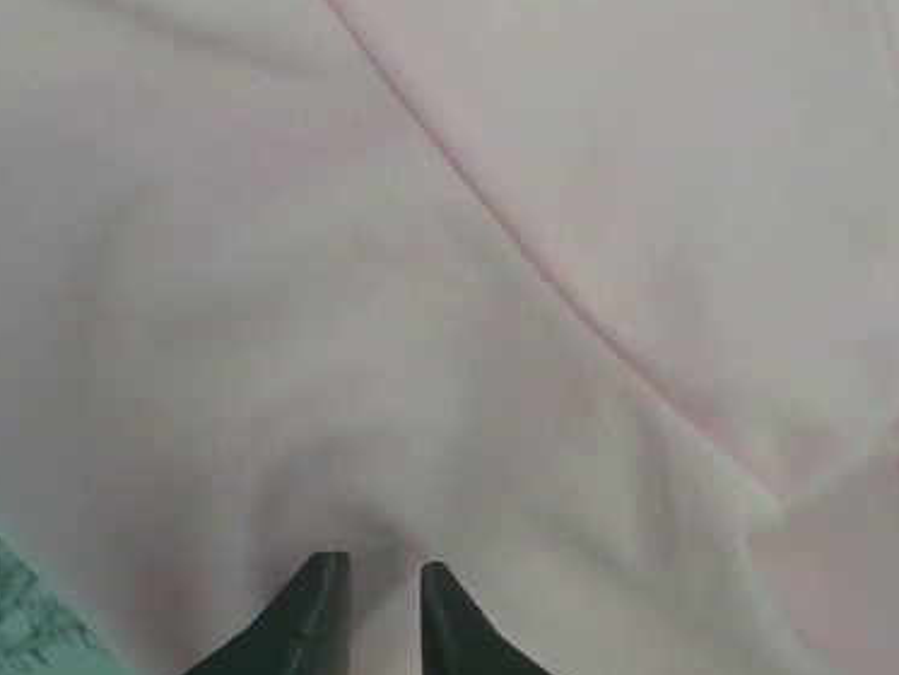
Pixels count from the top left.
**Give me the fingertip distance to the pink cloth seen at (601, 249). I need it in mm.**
63 millimeters

